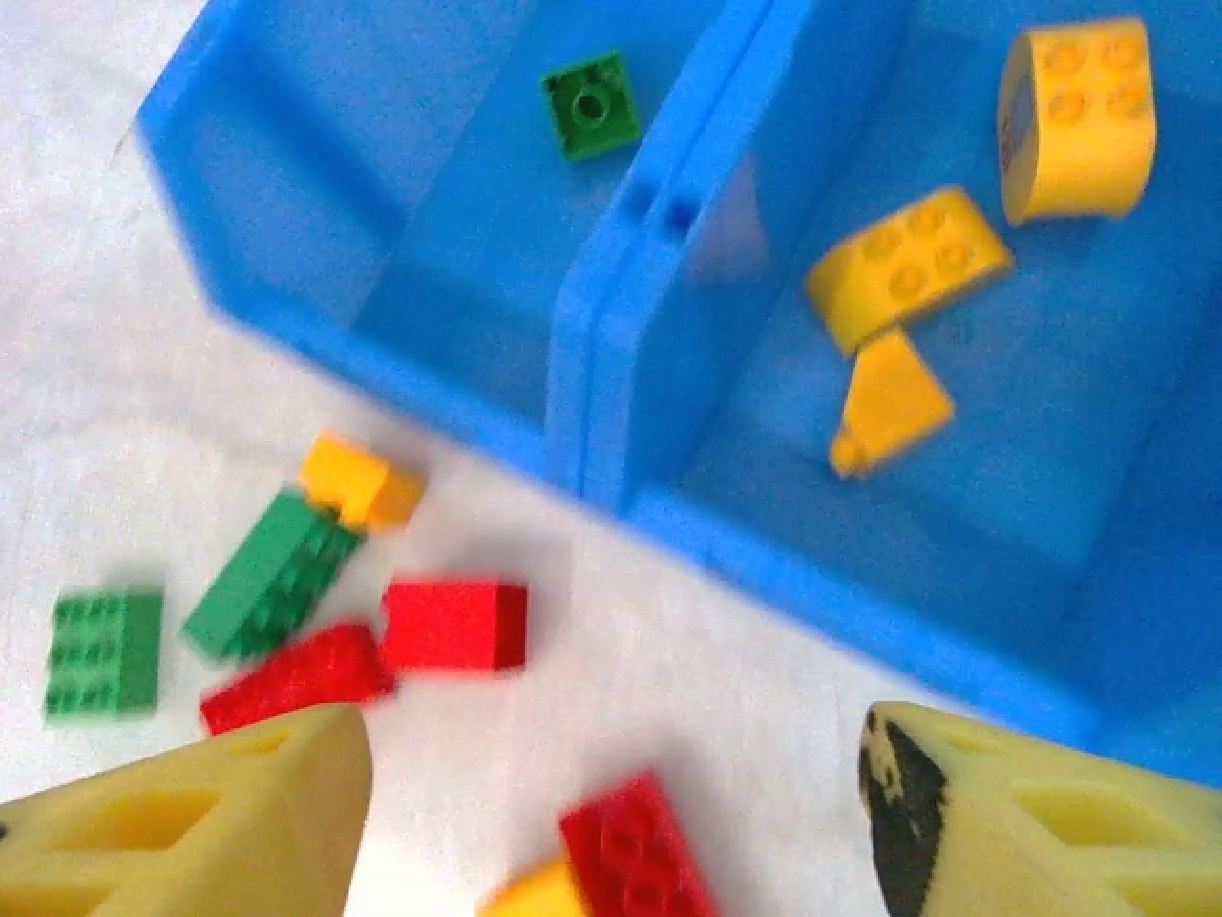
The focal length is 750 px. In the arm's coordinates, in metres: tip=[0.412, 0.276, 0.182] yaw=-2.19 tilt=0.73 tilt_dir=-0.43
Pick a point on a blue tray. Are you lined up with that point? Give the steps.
Blue tray: at (1028, 564)
Going straight down, the gripper lands at: (697, 691)
Gap right in the picture ≈ 0.107 m
Gap up in the picture ≈ 0.038 m
Picture right, in the arm's axes = (cos(yaw), sin(yaw)) = (cos(-2.19), sin(-2.19)) = (-0.580, -0.814)
Picture up, in the arm's axes = (-sin(yaw), cos(yaw)) = (0.814, -0.580)
Move = gap right × picture right + gap up × picture up = 0.107 × (-0.580, -0.814) + 0.038 × (0.814, -0.580) = (-0.031, -0.109) m
Goal = tip + move = (0.412, 0.276) + (-0.031, -0.109) = (0.381, 0.167) m
Length of the move = √((-0.031)² + (-0.109)²) = 0.113 m
Lined up (within 0.02 m)? 0.113 ≥ 0.02, so no
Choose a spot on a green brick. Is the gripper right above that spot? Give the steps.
Green brick: at (264, 593)
Going straight down, the gripper lands at: (697, 691)
Gap right in the picture ≈ -0.146 m
Gap up in the picture ≈ 0.035 m
Picture right, in the arm's axes = (cos(yaw), sin(yaw)) = (cos(-2.19), sin(-2.19)) = (-0.580, -0.814)
Picture up, in the arm's axes = (-sin(yaw), cos(yaw)) = (0.814, -0.580)
Move = gap right × picture right + gap up × picture up = -0.146 × (-0.580, -0.814) + 0.035 × (0.814, -0.580) = (0.113, 0.099) m
Goal = tip + move = (0.412, 0.276) + (0.113, 0.099) = (0.525, 0.375) m
Length of the move = √(0.113² + 0.099²) = 0.150 m
Lined up (within 0.02 m)? 0.150 ≥ 0.02, so no
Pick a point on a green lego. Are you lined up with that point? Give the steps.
Green lego: at (592, 106)
Going straight down, the gripper lands at: (697, 691)
Gap right in the picture ≈ -0.028 m
Gap up in the picture ≈ 0.215 m
Picture right, in the arm's axes = (cos(yaw), sin(yaw)) = (cos(-2.19), sin(-2.19)) = (-0.580, -0.814)
Picture up, in the arm's axes = (-sin(yaw), cos(yaw)) = (0.814, -0.580)
Move = gap right × picture right + gap up × picture up = -0.028 × (-0.580, -0.814) + 0.215 × (0.814, -0.580) = (0.191, -0.102) m
Goal = tip + move = (0.412, 0.276) + (0.191, -0.102) = (0.603, 0.174) m
Length of the move = √(0.191² + (-0.102)²) = 0.217 m
Lined up (within 0.02 m)? 0.217 ≥ 0.02, so no
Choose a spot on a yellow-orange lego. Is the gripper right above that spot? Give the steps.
Yellow-orange lego: at (1075, 100)
Going straight down, the gripper lands at: (697, 691)
Gap right in the picture ≈ 0.125 m
Gap up in the picture ≈ 0.171 m
Picture right, in the arm's axes = (cos(yaw), sin(yaw)) = (cos(-2.19), sin(-2.19)) = (-0.580, -0.814)
Picture up, in the arm's axes = (-sin(yaw), cos(yaw)) = (0.814, -0.580)
Move = gap right × picture right + gap up × picture up = 0.125 × (-0.580, -0.814) + 0.171 × (0.814, -0.580) = (0.067, -0.201) m
Goal = tip + move = (0.412, 0.276) + (0.067, -0.201) = (0.479, 0.075) m
Length of the move = √(0.067² + (-0.201)²) = 0.212 m
Lined up (within 0.02 m)? 0.212 ≥ 0.02, so no
